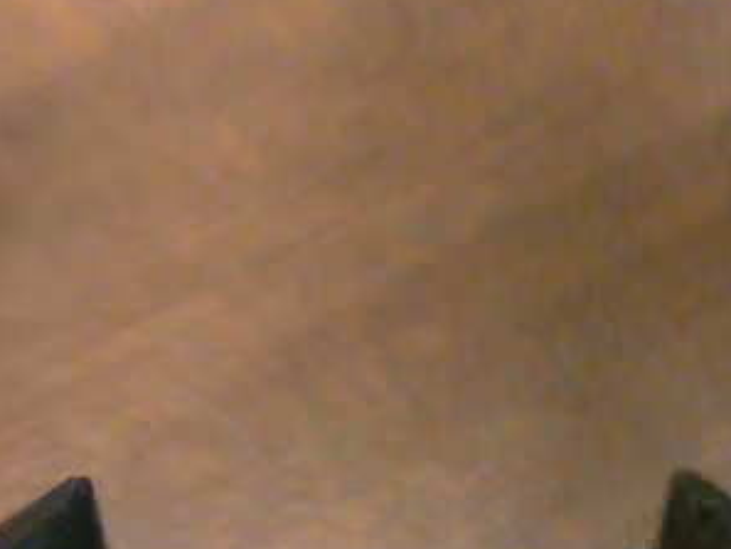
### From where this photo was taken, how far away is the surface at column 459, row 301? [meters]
Approx. 0.23 m

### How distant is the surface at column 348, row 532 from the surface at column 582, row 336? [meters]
Approx. 0.09 m

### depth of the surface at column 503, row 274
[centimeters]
Approx. 23 cm

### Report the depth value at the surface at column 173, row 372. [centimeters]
Approx. 24 cm

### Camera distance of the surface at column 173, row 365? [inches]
Approx. 9 in

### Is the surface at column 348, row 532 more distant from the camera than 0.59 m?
No

